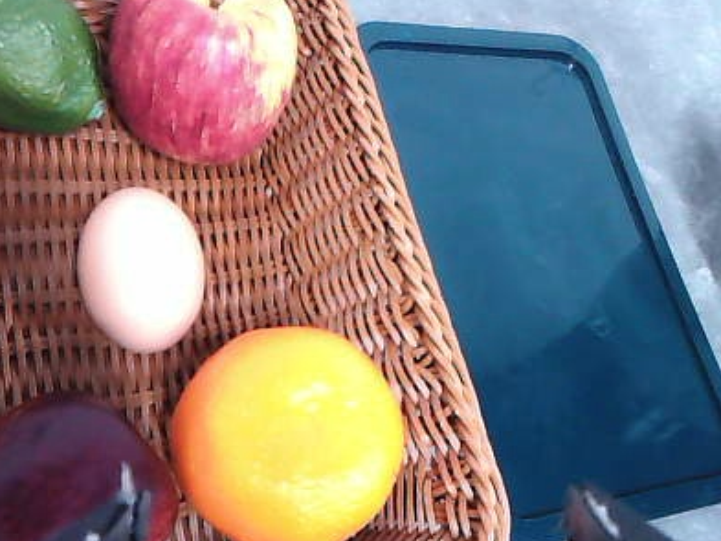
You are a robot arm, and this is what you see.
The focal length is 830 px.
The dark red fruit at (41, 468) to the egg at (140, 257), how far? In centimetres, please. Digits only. 8.5
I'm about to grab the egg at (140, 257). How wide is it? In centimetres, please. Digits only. 4.3
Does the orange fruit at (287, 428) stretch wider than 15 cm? No
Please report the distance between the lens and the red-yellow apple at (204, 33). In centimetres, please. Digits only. 29.4
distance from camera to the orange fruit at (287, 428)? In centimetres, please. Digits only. 25.8
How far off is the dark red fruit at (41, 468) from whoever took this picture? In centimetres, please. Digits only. 22.6
